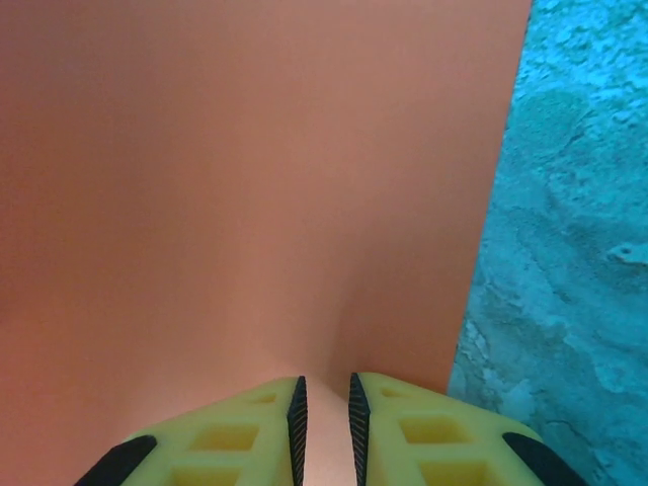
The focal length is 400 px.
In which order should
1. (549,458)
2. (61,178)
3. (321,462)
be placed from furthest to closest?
(61,178), (321,462), (549,458)

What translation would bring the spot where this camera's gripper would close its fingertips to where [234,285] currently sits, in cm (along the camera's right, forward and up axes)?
(-2.6, 1.5, 2.4)

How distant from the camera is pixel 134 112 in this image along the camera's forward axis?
4.48 inches

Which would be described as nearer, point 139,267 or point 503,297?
point 503,297

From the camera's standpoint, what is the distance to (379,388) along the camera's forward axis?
0.266 ft

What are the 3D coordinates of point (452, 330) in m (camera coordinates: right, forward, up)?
(0.026, 0.080, -0.018)

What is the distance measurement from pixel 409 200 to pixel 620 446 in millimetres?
56

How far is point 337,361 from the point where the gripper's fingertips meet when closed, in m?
0.007

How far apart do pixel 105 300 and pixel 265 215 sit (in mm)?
67

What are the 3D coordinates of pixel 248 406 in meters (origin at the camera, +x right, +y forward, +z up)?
(-0.014, 0.074, -0.031)

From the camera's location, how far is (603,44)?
62 mm

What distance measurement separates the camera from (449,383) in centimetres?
8.2

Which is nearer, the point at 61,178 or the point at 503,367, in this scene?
the point at 503,367

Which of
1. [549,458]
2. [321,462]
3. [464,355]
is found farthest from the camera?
[321,462]

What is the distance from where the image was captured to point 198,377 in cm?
11.9

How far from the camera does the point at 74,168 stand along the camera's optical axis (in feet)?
0.412

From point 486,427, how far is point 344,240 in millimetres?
46

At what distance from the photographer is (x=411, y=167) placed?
7.9 cm

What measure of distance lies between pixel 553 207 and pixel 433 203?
0.068ft

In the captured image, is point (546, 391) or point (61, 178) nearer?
point (546, 391)

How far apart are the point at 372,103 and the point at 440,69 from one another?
0.015 metres

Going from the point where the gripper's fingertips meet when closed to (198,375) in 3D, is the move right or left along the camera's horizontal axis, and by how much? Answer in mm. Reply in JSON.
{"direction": "left", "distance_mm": 39}

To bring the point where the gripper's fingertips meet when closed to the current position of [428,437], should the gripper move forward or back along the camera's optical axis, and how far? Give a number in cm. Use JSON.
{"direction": "back", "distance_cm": 2.1}

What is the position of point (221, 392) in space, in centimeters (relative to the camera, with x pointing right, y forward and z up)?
(-3.1, 11.7, -4.4)

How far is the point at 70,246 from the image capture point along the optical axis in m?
0.130

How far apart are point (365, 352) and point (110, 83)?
0.105 meters

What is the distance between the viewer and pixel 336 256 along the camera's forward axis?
92 millimetres
